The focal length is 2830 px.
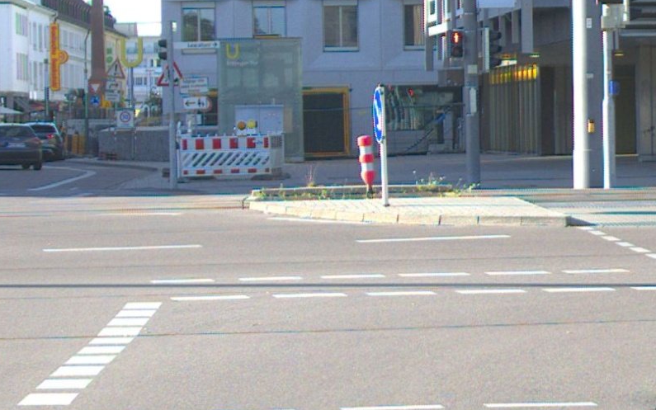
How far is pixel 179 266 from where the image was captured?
2410 centimetres

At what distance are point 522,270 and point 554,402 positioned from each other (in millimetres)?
9587

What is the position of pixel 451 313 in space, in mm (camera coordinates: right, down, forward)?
(854, 737, 19471)

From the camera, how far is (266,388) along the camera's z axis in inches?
571

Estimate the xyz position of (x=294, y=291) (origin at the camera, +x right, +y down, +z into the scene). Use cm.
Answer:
(-25, 64, 2126)

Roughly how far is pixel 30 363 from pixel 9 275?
7.27 metres

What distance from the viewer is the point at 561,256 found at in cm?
2478

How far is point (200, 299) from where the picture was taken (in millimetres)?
20574

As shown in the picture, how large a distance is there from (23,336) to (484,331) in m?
2.92

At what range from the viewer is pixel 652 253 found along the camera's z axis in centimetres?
2505

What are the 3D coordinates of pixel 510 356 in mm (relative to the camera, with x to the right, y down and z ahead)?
(1030, 851, 15947)

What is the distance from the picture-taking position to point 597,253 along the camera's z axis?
25.1 meters

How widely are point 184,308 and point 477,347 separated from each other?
358 centimetres

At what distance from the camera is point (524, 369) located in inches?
604

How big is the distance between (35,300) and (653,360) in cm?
623

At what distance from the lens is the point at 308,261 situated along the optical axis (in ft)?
80.8

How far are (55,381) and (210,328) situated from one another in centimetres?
337

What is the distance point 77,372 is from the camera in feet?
50.4
